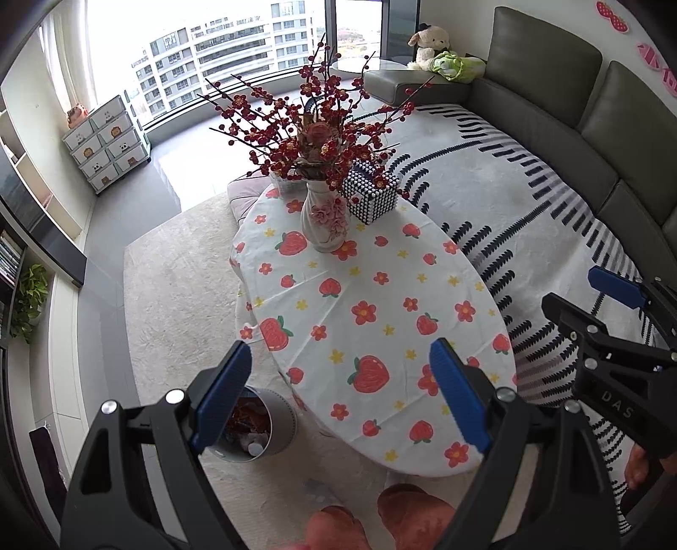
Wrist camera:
Measure the straight-line distance from the oval table at x=381, y=330 to the grey round trash bin at x=258, y=427. Use metres. Leave out the unit.
0.483
Please report the distance between the lens and the grey round trash bin at x=258, y=427. Use metres. Leave out the unit.
0.650
Camera distance of the oval table at x=381, y=330 in metres? Leave out the unit.
0.548
As seen in the photo, which lies farther from the camera: the black-and-white studded tissue box at x=372, y=195 or the spot at pixel x=453, y=392?
black-and-white studded tissue box at x=372, y=195
Identify the one closer to the camera: the spot at pixel x=499, y=291 or the spot at pixel x=184, y=121.
spot at pixel x=499, y=291
For this image, is the camera closer to the spot at pixel x=359, y=351 or not, when compared with the spot at pixel x=142, y=290? (Y/N)
Y
Do you think the spot at pixel x=199, y=248 or the spot at pixel x=532, y=379 is closer to the camera?
spot at pixel x=532, y=379
